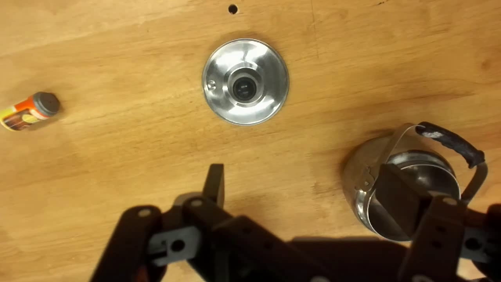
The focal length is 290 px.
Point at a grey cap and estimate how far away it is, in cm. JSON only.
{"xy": [48, 104], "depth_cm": 31.1}
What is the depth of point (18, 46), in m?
0.31
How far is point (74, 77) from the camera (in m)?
0.32
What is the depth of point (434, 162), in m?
0.29
